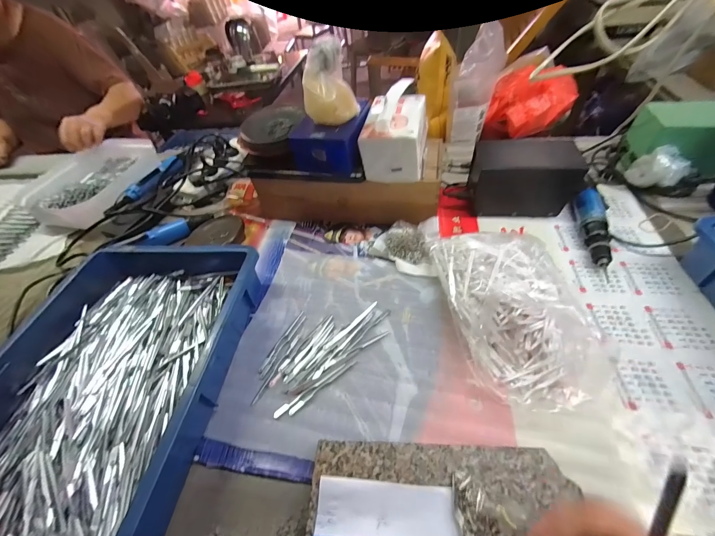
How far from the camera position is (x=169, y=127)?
140.5 centimetres

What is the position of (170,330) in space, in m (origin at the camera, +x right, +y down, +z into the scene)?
(-0.265, 0.088, 0.432)

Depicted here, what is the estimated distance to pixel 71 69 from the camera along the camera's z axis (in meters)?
0.905

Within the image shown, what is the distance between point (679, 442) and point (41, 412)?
0.717 m

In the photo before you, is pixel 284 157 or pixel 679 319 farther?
pixel 284 157

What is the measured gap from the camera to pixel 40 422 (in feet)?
1.194

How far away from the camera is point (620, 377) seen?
362 millimetres

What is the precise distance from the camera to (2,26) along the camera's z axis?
32.48 inches

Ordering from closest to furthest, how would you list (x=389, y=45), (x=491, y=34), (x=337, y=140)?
(x=337, y=140) < (x=491, y=34) < (x=389, y=45)

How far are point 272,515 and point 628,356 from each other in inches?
17.69

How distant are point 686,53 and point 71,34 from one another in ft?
5.850

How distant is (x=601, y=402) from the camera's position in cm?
34.1

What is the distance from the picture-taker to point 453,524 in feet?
0.861

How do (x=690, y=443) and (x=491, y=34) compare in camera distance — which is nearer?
(x=690, y=443)

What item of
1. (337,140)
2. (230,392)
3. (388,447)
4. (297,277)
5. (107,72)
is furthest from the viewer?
(107,72)

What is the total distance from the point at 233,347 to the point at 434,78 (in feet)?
2.386

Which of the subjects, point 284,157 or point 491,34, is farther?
point 491,34

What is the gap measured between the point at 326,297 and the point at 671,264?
0.526 meters

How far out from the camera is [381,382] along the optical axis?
0.383 metres

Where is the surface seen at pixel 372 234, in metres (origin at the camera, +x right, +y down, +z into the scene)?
(0.029, -0.063, 0.566)

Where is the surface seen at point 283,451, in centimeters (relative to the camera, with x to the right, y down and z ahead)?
(-8.3, 20.5, 34.0)

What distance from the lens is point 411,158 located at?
455mm

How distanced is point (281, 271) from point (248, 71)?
190.1 centimetres
